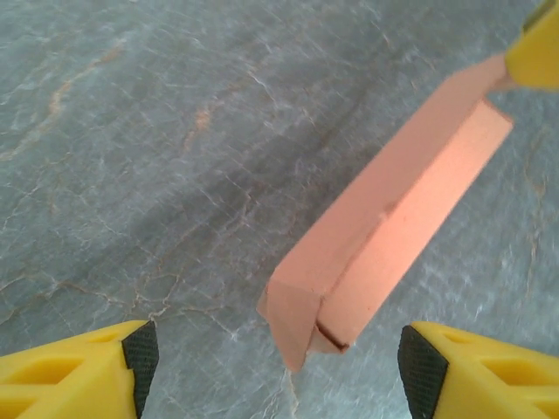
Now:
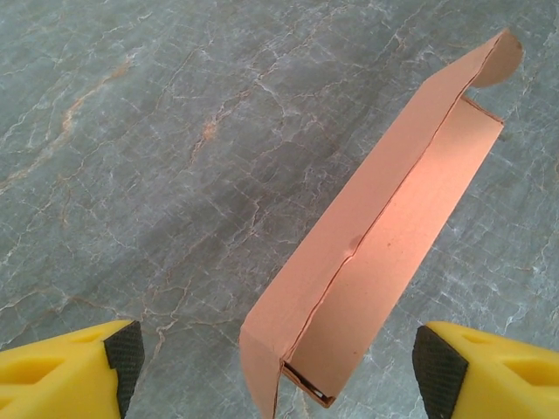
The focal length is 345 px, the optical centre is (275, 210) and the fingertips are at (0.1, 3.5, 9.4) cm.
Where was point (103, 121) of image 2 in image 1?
[93, 106]
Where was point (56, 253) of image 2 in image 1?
[44, 238]
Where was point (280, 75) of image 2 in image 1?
[273, 68]
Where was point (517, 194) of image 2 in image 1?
[490, 193]
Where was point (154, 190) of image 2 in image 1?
[146, 178]
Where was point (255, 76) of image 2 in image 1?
[248, 68]
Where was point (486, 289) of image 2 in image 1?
[460, 280]
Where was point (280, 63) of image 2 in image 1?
[273, 56]
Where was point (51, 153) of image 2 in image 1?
[38, 136]
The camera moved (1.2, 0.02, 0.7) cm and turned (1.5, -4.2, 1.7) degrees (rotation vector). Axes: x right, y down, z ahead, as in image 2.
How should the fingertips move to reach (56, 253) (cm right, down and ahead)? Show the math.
Same point in image 1: (44, 238)
Lens distortion: small
Without the rotation = (44, 238) rotated by (-1.5, 4.2, -1.7) degrees = (79, 252)
Parallax in x = 79 - 56 = 23 px
Pixels from centre = 79 - 275 = -196 px
Depth = (focal length * move right - pixels from centre * move ahead) / parallax = (345 * 1.2 - (-196) * 0.7) / 23 = (414 - (-137.2)) / 23 = 551.2 / 23 = 24.0 cm
Right of the camera ~ -15.4 cm
Down from the camera ~ 3.1 cm
Offset = (right, down, depth) - fingertips = (-15.4, 3.1, 24.0) - (0.1, 3.5, 9.4) = (-15.5, -0.4, 14.6) cm
Between the fingers? no
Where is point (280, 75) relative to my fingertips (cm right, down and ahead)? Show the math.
Same point in image 1: (273, 68)
Lens distortion: small
Without the rotation = (273, 68) rotated by (-1.5, 4.2, -1.7) degrees = (294, 78)
Parallax in x = 294 - 280 = 14 px
Pixels from centre = 294 - 275 = 19 px
Depth = (focal length * move right - pixels from centre * move ahead) / parallax = (345 * 1.2 - 19 * 0.7) / 14 = (414 - 13.3) / 14 = 400.7 / 14 = 28.6 cm
Right of the camera = (x - centre x) * depth / focal length = (280 - 275) * 28.6 / 345 = 0.4 cm
Down from the camera = (y - centre y) * depth / focal length = (75 - 210) * 28.6 / 345 = -11.2 cm
Offset = (right, down, depth) - fingertips = (0.4, -11.2, 28.6) - (0.1, 3.5, 9.4) = (0.3, -14.7, 19.2) cm
Between the fingers? no
